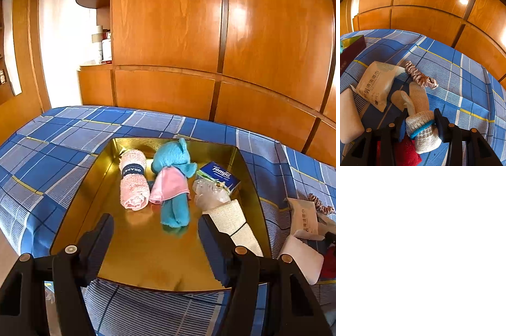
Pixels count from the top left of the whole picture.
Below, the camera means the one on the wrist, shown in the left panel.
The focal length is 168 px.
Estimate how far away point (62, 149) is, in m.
0.40
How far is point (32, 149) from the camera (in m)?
0.41
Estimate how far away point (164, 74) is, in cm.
48.7
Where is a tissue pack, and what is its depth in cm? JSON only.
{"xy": [219, 175], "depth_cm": 28.5}
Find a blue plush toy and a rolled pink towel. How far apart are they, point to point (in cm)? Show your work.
Blue plush toy: at (173, 181), depth ≈ 25.4 cm
Rolled pink towel: at (134, 181), depth ≈ 25.8 cm
Difference in the image plane ≈ 6.1 cm
Depth difference = 25.8 - 25.4 = 0.4 cm
Total distance = sqrt(difference in the image plane^2 + depth difference^2) = sqrt(6.1^2 + 0.4^2) = 6.1 cm
